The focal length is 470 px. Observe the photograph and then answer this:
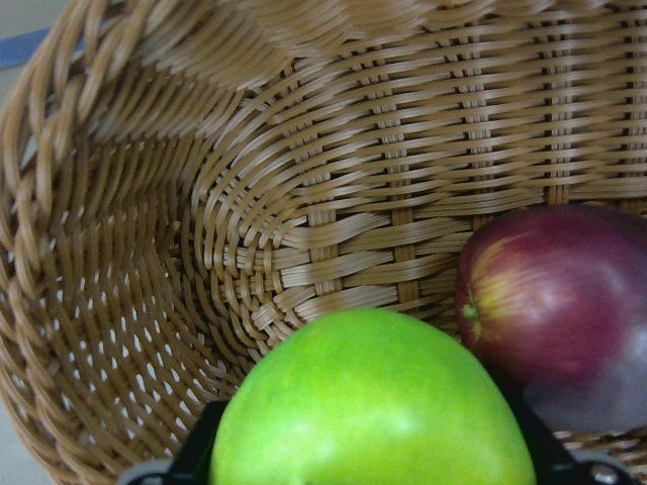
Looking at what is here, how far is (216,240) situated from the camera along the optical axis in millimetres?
186

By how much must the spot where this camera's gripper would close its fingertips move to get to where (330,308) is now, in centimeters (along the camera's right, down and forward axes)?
(-1.0, -3.0, 3.5)

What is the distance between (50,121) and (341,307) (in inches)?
4.86

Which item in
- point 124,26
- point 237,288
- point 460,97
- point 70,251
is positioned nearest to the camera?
point 124,26

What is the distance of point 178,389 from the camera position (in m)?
0.18

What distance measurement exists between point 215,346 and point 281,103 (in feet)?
0.34

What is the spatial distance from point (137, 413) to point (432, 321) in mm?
119

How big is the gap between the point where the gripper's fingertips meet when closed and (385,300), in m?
0.05

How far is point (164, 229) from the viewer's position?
0.18 meters

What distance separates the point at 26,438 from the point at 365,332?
10.3 cm

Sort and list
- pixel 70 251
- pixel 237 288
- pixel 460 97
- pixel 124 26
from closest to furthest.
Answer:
pixel 124 26, pixel 70 251, pixel 460 97, pixel 237 288

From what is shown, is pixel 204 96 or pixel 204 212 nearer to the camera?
pixel 204 96

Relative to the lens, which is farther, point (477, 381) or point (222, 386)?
point (222, 386)

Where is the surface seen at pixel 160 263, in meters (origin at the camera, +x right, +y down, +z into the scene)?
(-0.064, 0.008, 0.182)

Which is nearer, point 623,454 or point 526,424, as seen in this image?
point 526,424

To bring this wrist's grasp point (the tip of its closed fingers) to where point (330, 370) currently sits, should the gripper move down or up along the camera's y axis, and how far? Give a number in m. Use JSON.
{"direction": "up", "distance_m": 0.025}

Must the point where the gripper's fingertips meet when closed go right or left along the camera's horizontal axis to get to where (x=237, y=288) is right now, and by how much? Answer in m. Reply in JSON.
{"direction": "left", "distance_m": 0.048}

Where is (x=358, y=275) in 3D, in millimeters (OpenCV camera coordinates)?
(13, 13, 193)

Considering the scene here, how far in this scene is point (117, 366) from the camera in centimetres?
16.1

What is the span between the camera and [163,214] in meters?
0.17

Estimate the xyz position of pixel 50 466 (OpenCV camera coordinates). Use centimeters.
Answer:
(-8.2, 6.7, 13.9)

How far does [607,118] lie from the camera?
0.18 m

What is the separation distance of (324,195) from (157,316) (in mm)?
79

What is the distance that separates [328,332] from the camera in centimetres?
13.1

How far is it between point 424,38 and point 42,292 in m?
0.15

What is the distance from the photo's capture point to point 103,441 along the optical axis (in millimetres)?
149

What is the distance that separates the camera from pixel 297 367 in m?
0.12
